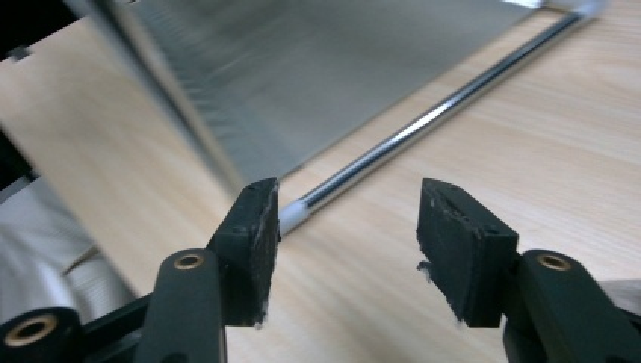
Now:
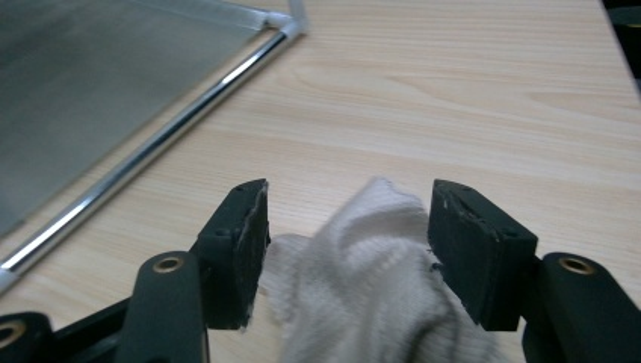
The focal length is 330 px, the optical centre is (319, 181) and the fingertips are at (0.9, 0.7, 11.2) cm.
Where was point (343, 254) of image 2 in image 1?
out of view
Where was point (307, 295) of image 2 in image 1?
out of view
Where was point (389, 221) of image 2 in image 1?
out of view
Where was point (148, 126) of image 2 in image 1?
[404, 102]
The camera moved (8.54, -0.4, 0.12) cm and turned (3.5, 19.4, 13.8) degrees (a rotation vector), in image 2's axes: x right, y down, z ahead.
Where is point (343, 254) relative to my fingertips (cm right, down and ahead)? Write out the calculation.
In image 1: out of view, so can't triangulate
Depth: about 12.5 cm
Right of the camera = (x - centre x) * depth / focal length = (343 - 319) * 12.5 / 330 = 0.9 cm
Down from the camera = (y - centre y) * depth / focal length = (254 - 181) * 12.5 / 330 = 2.8 cm
From the fingertips = (right, down, depth) - fingertips = (0.9, 2.8, 12.5) - (0.9, 0.7, 11.2) = (0.0, 2.1, 1.3) cm
Between the fingers? no
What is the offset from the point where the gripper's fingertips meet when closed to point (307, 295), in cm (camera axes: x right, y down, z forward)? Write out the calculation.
In image 1: out of view, so can't triangulate
Depth: about 11.9 cm
Right of the camera = (x - centre x) * depth / focal length = (307 - 319) * 11.9 / 330 = -0.4 cm
Down from the camera = (y - centre y) * depth / focal length = (295 - 181) * 11.9 / 330 = 4.1 cm
From the fingertips = (right, down, depth) - fingertips = (-0.4, 4.1, 11.9) - (0.9, 0.7, 11.2) = (-1.3, 3.4, 0.7) cm
Between the fingers? no
